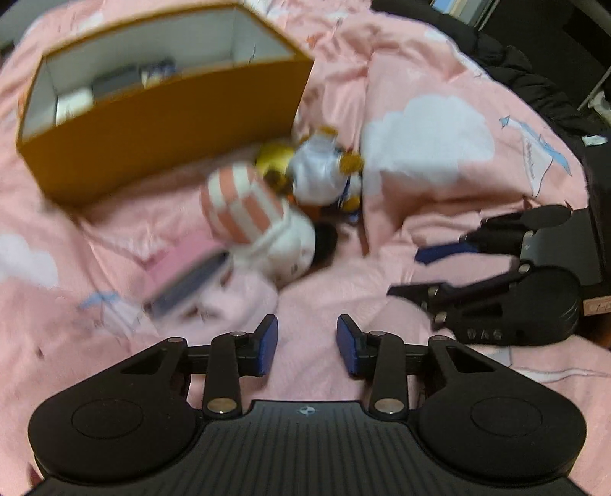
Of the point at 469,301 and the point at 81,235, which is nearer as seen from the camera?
the point at 469,301

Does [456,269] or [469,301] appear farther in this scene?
[456,269]

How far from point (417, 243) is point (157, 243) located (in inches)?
9.28

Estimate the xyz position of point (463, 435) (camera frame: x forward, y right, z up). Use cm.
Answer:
(4.5, 3.3, -3.8)

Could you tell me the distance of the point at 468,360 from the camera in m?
0.078

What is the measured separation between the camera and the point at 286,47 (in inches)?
10.32

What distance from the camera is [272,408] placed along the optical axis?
60 millimetres

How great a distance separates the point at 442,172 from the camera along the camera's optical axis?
0.713 feet

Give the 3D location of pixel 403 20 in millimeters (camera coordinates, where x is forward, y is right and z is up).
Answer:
(329, 160, 388)

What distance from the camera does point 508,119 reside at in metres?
0.222

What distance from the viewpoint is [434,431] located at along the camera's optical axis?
4.8 centimetres

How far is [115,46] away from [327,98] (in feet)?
1.003

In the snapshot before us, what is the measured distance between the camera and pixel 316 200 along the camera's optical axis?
226 millimetres

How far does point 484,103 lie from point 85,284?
1.392 feet

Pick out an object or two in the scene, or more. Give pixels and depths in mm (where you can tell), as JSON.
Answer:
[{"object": "pink-striped hat", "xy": [259, 225], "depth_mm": 194}, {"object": "open orange box", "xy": [164, 126], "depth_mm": 212}, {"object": "flat pink case", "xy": [183, 274]}]

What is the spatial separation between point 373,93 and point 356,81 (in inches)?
2.99

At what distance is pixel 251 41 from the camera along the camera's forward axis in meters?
0.309

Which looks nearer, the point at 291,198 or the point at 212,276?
the point at 212,276
